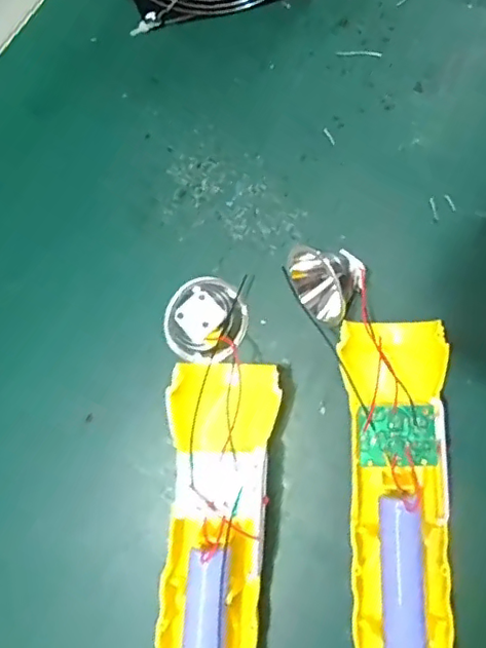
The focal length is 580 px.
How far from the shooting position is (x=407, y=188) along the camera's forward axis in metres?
0.320

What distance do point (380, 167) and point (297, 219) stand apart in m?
0.059

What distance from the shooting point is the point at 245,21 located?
0.352 meters

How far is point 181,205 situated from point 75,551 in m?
0.194

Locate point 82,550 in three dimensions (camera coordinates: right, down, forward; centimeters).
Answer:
(-8.2, 11.4, 37.0)

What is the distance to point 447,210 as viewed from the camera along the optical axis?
31.3 cm

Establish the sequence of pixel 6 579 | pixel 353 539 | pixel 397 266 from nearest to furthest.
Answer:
pixel 353 539 < pixel 397 266 < pixel 6 579

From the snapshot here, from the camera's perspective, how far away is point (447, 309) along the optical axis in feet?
0.999

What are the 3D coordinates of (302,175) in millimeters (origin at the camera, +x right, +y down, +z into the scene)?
(35, -88, 332)

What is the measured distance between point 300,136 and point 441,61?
0.105 meters

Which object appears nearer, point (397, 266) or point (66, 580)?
point (397, 266)

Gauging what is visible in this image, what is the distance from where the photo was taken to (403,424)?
0.916 feet

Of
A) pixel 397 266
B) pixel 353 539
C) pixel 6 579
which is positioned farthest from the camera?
pixel 6 579

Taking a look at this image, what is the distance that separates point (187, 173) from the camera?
0.343 metres

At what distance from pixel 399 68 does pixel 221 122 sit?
0.389ft

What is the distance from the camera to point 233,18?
0.352m

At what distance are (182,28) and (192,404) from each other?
9.24 inches

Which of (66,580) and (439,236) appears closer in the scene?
(439,236)

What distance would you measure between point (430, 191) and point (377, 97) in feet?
0.231

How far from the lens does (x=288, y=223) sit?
0.328 m

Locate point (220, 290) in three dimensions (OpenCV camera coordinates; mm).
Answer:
(-11, -21, 323)

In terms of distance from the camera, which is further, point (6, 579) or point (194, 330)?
point (6, 579)

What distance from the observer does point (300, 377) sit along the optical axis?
316mm
